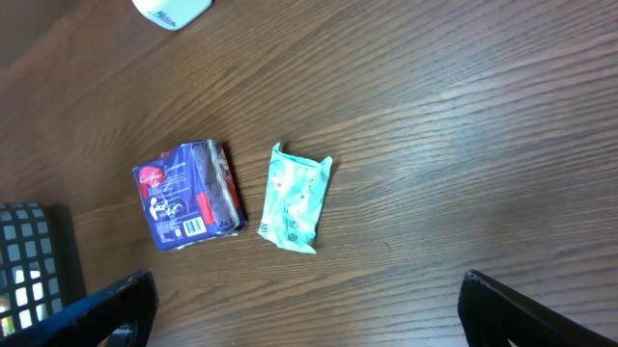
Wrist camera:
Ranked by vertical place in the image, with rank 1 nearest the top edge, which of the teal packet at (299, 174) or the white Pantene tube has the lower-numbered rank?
the white Pantene tube
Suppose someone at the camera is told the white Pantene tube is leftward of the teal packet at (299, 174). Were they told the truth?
yes
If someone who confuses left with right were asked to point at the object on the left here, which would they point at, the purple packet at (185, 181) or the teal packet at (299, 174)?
the teal packet
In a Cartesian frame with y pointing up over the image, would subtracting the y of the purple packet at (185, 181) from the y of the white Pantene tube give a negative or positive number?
positive
